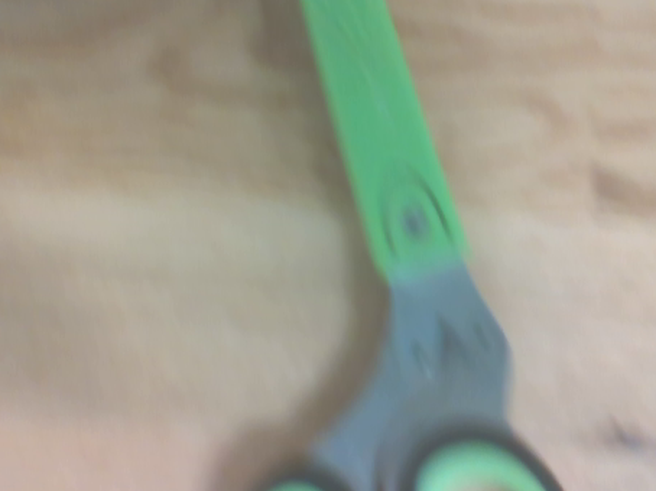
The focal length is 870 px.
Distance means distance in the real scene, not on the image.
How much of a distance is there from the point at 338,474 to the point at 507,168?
0.082 m

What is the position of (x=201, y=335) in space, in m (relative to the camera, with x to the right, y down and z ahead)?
(-0.030, 0.021, 0.207)

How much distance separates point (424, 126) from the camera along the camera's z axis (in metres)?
0.202

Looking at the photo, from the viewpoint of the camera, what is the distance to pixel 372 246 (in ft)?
0.655

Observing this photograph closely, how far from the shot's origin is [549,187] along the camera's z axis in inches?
8.29

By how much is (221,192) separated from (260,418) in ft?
0.178

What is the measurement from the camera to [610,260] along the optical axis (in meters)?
0.210

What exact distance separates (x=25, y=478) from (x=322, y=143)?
10.4 cm

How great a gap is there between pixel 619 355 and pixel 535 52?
0.074 m

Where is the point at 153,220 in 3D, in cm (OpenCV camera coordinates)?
(-4.2, -0.6, 20.8)

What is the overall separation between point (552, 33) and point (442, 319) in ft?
0.243

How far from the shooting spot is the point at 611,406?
8.16 inches

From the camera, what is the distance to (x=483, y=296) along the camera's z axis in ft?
0.684

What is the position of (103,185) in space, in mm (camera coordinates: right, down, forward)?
(-54, -14, 207)

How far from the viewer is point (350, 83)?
0.201 meters

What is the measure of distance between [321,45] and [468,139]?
0.137 feet

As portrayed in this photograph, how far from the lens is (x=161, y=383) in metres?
0.205

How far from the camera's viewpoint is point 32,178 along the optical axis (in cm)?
20.7
